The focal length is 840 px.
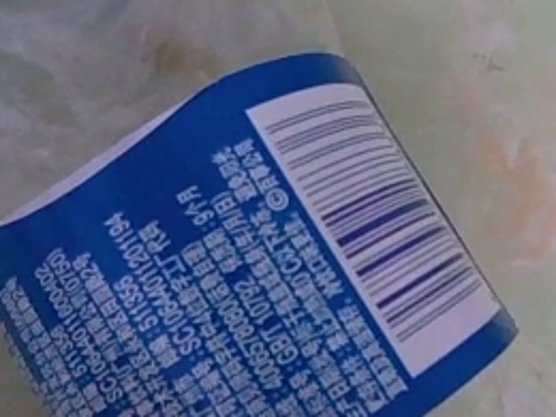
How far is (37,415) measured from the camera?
0.427ft

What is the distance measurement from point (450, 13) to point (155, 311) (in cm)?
10.8

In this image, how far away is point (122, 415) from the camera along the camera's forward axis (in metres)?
0.09

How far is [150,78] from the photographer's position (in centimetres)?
9.2

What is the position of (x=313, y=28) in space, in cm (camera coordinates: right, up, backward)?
(0.4, 2.2, -10.4)

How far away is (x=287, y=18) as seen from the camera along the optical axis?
3.98 inches

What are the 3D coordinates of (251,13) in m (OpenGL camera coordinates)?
(-0.003, 0.022, -0.098)

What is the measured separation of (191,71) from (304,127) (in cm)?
1.4

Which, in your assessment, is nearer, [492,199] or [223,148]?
[223,148]

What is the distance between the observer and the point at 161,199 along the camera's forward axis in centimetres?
8.5

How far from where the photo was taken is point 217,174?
8.6 centimetres

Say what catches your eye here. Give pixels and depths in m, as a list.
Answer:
- blue-label bottle (229,311): 0.083 m

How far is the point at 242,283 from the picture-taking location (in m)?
0.08

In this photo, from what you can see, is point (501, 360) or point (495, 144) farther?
point (495, 144)

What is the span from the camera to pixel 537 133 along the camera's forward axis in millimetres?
170

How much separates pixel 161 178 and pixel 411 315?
2.9 cm

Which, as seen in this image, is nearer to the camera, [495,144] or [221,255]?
[221,255]
